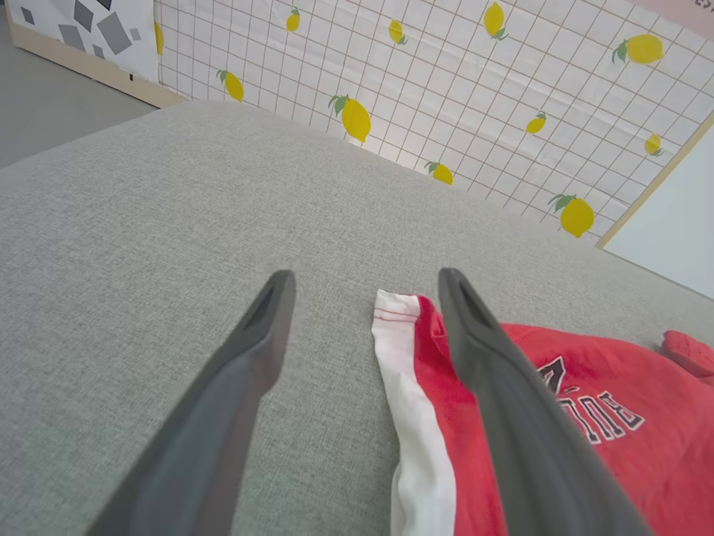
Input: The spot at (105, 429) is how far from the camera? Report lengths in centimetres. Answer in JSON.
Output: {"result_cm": 15.0}
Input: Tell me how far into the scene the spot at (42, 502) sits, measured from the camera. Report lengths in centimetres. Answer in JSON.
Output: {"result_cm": 12.9}
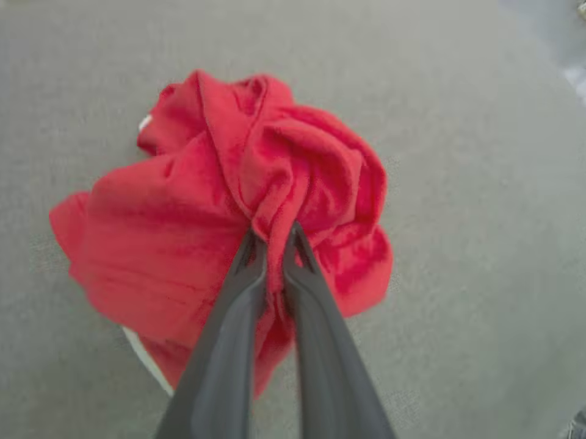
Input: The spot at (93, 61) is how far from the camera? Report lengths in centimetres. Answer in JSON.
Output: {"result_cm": 19.0}
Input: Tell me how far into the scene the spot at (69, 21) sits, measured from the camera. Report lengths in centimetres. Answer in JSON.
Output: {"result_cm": 19.6}
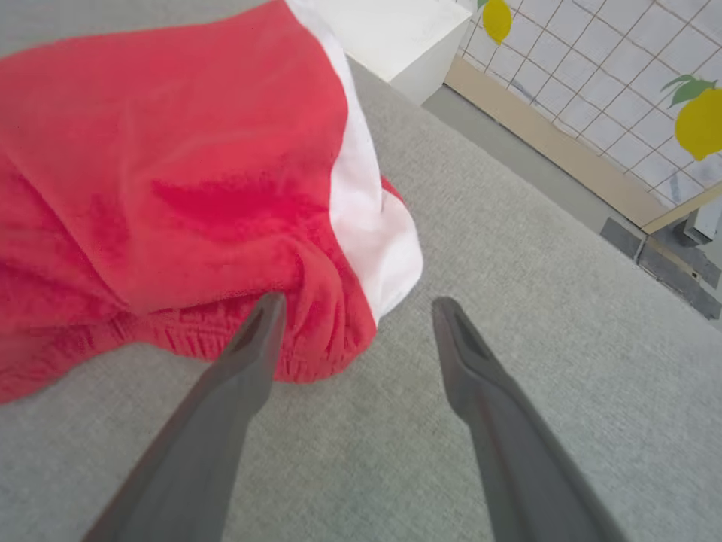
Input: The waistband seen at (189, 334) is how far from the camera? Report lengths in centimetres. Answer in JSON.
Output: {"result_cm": 11.9}
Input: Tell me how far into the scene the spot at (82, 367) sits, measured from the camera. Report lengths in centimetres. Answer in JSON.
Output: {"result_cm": 13.1}
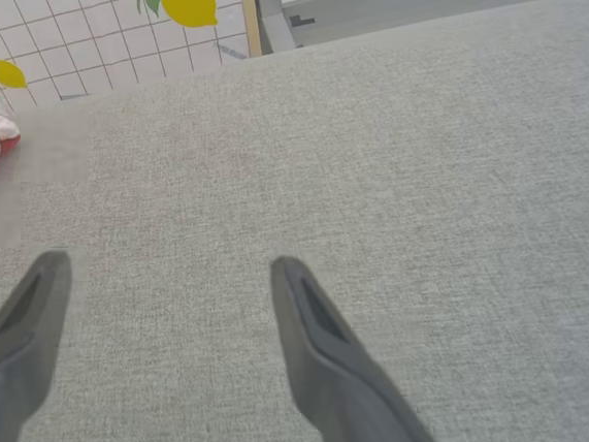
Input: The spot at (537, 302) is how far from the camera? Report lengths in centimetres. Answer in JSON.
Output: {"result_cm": 20.4}
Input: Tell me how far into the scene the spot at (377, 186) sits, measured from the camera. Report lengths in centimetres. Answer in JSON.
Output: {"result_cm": 24.5}
